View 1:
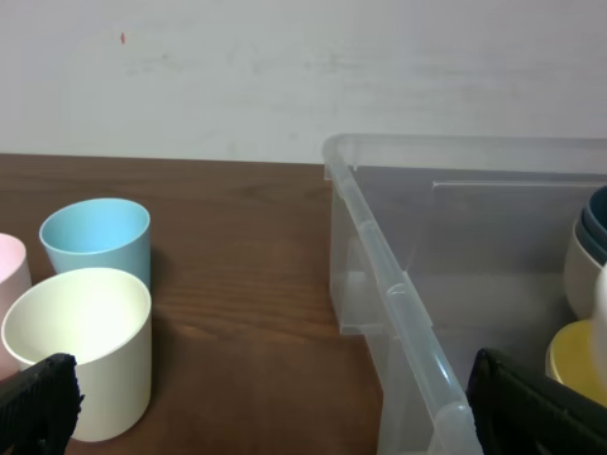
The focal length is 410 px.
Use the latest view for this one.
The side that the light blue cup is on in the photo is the left.
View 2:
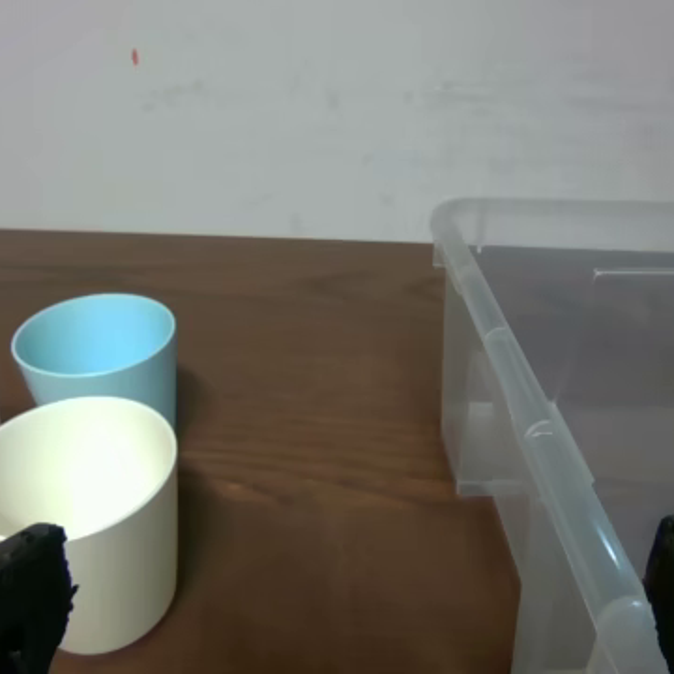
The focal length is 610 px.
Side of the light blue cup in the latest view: left.
